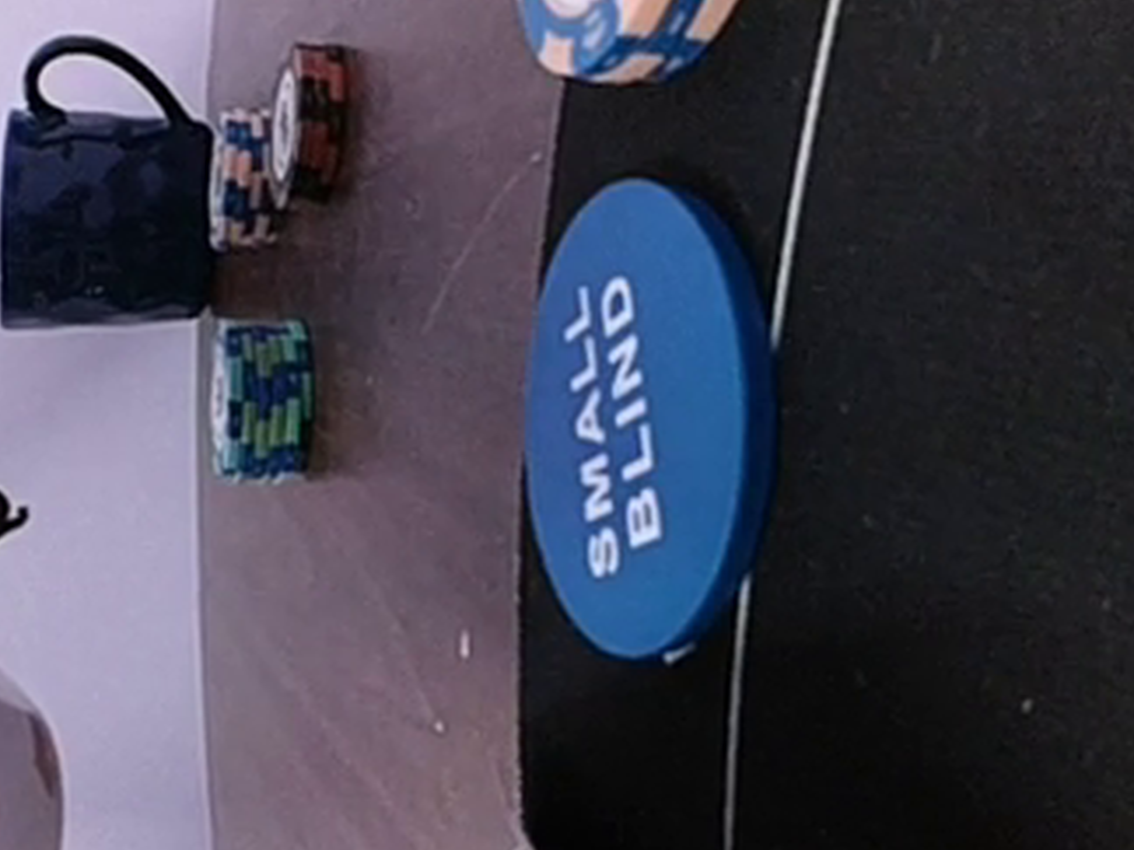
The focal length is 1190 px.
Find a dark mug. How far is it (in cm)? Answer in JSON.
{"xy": [103, 194], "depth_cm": 40.7}
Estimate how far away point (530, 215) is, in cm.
15.7
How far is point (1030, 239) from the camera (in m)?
0.074
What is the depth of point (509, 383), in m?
0.165
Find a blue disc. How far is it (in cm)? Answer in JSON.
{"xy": [649, 358], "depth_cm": 11.4}
